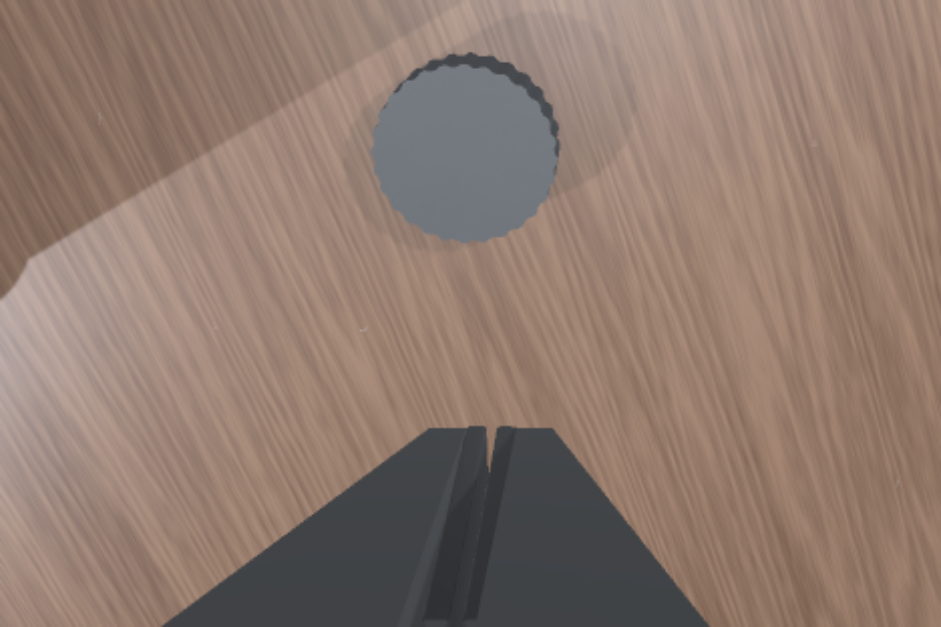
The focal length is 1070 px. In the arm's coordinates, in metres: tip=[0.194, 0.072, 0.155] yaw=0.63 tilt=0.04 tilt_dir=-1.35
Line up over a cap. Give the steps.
Cap: at (467, 147)
Spot straight below the gripper: (577, 23)
Error right in the image ≈ -0.034 m
Error up in the image ≈ -0.037 m
Image right, in the arm's axes = (cos(yaw), sin(yaw)) = (cos(0.63), sin(0.63)) = (0.808, 0.589)
Image up, in the arm's axes = (-sin(yaw), cos(yaw)) = (-0.589, 0.808)
Move = error right · image right + error up · image up = -0.034 · (0.808, 0.589) + (-0.037) · (-0.589, 0.808) = (-0.006, -0.050) m
Target = tip + move = (0.194, 0.072) + (-0.006, -0.050) = (0.188, 0.022) m
Length of the move = √((-0.006)² + (-0.050)²) = 0.050 m
Already lined up (within 0.02 m)? 0.050 ≥ 0.02, so no
